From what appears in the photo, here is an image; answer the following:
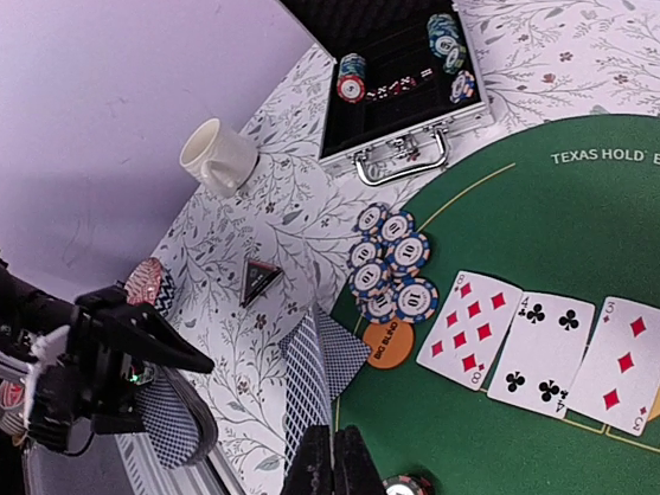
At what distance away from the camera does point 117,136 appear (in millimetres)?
635

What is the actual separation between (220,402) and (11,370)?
570 mm

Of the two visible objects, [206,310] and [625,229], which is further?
[206,310]

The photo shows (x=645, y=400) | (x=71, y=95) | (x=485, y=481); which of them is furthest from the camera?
(x=71, y=95)

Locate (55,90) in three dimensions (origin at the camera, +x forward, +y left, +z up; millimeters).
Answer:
(535, 464, 261)

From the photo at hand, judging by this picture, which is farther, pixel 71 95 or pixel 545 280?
pixel 71 95

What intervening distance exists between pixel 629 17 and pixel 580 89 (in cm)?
14.1

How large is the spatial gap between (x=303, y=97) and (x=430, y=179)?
1.063ft

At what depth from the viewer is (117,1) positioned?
531 millimetres

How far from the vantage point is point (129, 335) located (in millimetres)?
247

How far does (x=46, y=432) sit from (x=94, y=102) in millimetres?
605

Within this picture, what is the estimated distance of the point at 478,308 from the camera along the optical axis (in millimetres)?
297

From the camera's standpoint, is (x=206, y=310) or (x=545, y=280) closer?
(x=545, y=280)

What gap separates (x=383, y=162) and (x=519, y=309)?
0.235 metres

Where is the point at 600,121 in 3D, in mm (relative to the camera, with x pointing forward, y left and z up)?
(301, -249, 114)

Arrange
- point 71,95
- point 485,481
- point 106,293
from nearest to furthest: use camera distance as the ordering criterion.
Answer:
point 485,481 → point 106,293 → point 71,95

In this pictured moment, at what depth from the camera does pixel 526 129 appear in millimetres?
348

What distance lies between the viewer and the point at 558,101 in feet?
1.120

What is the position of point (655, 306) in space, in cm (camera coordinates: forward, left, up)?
(21.7, -22.8, -4.3)

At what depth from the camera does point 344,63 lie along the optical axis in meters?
0.526

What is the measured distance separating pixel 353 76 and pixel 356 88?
0.017 m

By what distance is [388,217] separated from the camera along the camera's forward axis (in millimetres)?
400

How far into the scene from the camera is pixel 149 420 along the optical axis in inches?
9.93
